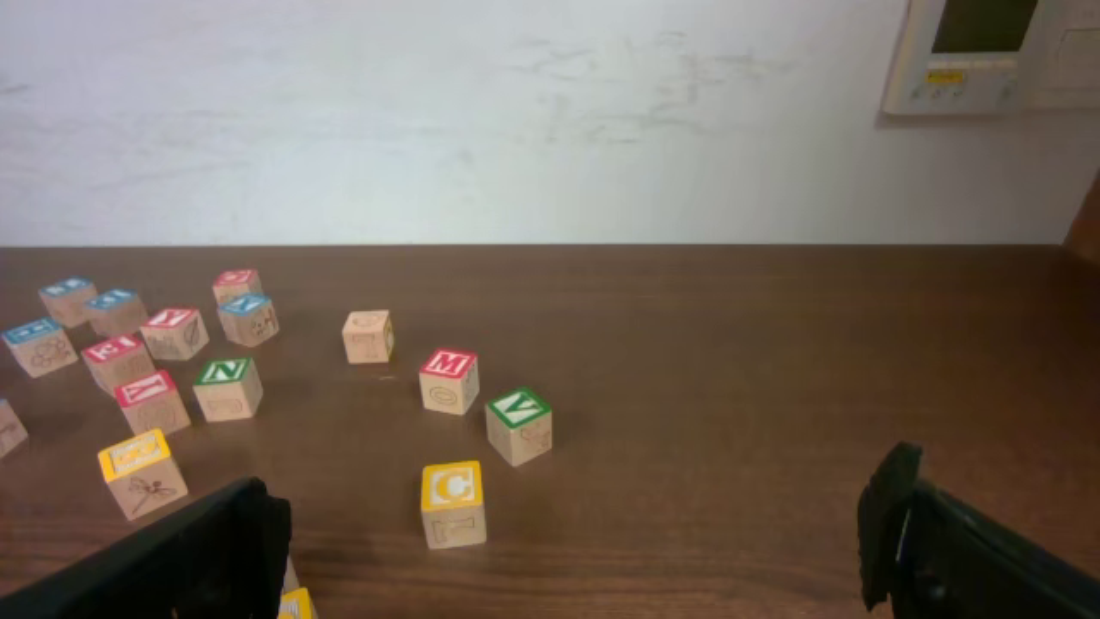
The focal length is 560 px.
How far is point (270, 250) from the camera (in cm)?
62.4
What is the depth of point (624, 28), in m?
0.519
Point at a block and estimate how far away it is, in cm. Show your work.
Position in the image: (452, 499)
Edge pixels: (448, 465), (457, 545)
Span in pixels = √((457 - 448)² + (545 - 465)²) = 81 px
True span ≈ 4.1 cm
Depth = focal length × true span / span in pixels = 560 × 4.1 / 81 = 28.3 cm
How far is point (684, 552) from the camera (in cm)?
28.3
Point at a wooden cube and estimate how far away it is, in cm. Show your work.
Position in the image: (449, 380)
Edge pixels: (449, 349), (449, 411)
Span in pixels = 411 - 349 = 62 px
True span ≈ 4.2 cm
Depth = focal length × true span / span in pixels = 560 × 4.2 / 62 = 37.9 cm
